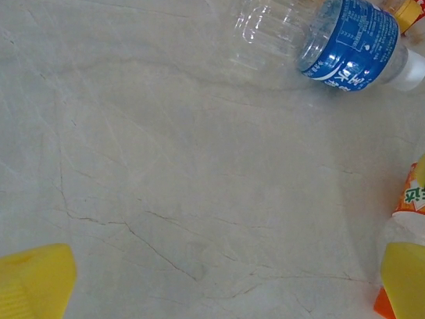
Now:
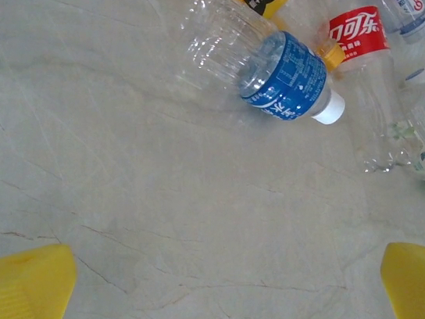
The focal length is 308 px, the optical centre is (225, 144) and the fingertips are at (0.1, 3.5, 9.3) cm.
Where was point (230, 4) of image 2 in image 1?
out of view
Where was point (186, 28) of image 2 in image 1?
[234, 9]
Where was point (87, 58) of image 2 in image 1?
[142, 52]
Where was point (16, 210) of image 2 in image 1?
[89, 197]
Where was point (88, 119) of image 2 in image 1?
[147, 109]
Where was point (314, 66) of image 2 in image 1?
[381, 21]
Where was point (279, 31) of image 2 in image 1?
out of view
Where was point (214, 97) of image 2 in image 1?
[273, 77]
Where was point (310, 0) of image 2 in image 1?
out of view
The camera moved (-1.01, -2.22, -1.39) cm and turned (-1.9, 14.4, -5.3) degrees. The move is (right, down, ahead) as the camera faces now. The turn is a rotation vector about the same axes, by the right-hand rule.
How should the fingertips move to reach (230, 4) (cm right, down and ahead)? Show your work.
Same point in image 1: out of view, so can't triangulate
Estimated depth: about 21.2 cm
Right of the camera = (x - centre x) * depth / focal length = (230 - 225) * 21.2 / 308 = 0.3 cm
Down from the camera = (y - centre y) * depth / focal length = (4 - 144) * 21.2 / 308 = -9.6 cm
Offset = (right, down, depth) - fingertips = (0.3, -9.6, 21.2) - (0.1, 3.5, 9.3) = (0.2, -13.1, 11.9) cm
Would the fingertips close on that exact spot? no
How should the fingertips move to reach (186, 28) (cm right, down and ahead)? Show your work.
Same point in image 1: (234, 9)
Lens distortion: small
With the camera's turn undone = (234, 9) rotated by (1.9, -14.4, 5.3) degrees = (169, -8)
Shift in y = -8 - 28 = -36 px
Pixels from centre = -8 - 144 = -152 px
Depth = (focal length * move down - pixels from centre * move ahead) / shift = (308 * (-2.22) - (-152) * (-1.39)) / (-36) = (-683.76 - 211.28) / (-36) = -895.04 / (-36) = 24.9 cm
Right of the camera = (x - centre x) * depth / focal length = (186 - 225) * 24.9 / 308 = -3.2 cm
Down from the camera = (y - centre y) * depth / focal length = (28 - 144) * 24.9 / 308 = -9.4 cm
Offset = (right, down, depth) - fingertips = (-3.2, -9.4, 24.9) - (0.1, 3.5, 9.3) = (-3.3, -12.9, 15.6) cm
Would the fingertips close on that exact spot? no
